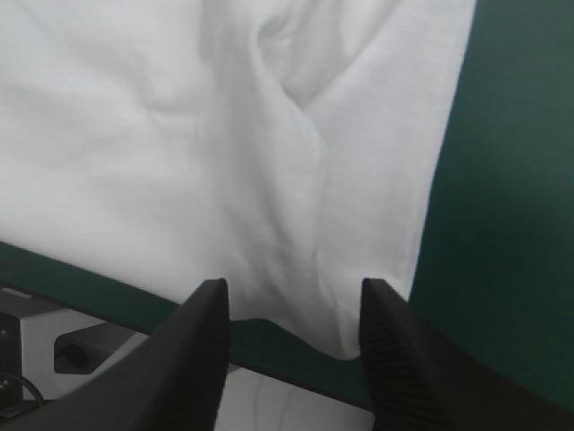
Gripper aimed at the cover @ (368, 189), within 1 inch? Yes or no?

No

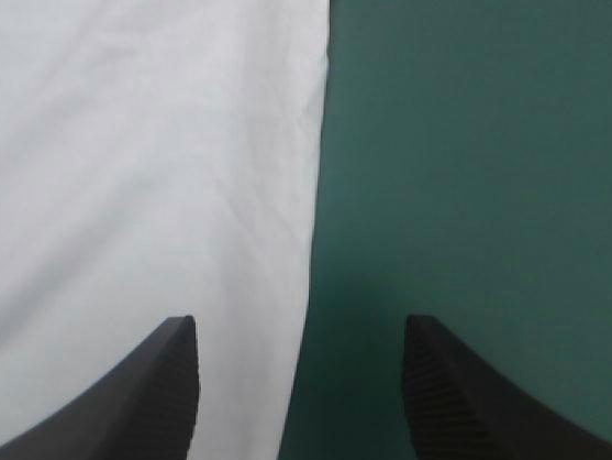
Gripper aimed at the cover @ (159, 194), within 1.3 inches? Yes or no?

No

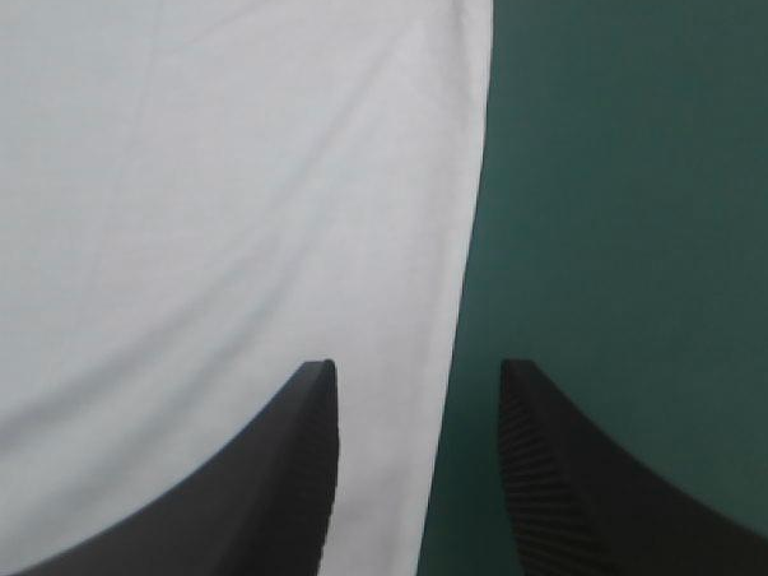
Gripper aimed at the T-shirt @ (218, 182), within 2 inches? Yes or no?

No

